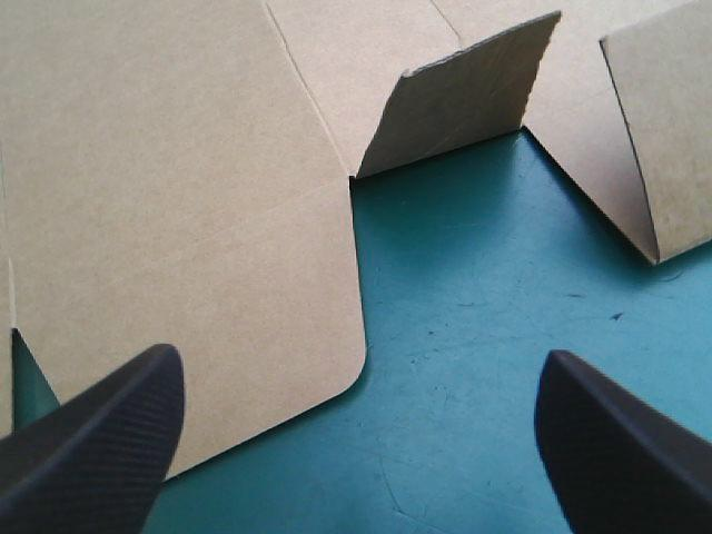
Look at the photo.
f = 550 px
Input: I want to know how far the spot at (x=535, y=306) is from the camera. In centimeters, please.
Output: 24.7 cm or so.
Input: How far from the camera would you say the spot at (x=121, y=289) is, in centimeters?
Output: It's about 27.4 cm away.
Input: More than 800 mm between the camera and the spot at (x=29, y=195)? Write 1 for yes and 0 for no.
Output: 0
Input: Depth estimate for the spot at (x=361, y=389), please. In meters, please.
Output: I'd estimate 0.236 m.
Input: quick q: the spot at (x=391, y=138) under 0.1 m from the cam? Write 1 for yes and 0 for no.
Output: 0
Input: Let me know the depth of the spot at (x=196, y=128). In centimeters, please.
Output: The spot at (x=196, y=128) sits about 32.0 cm away.
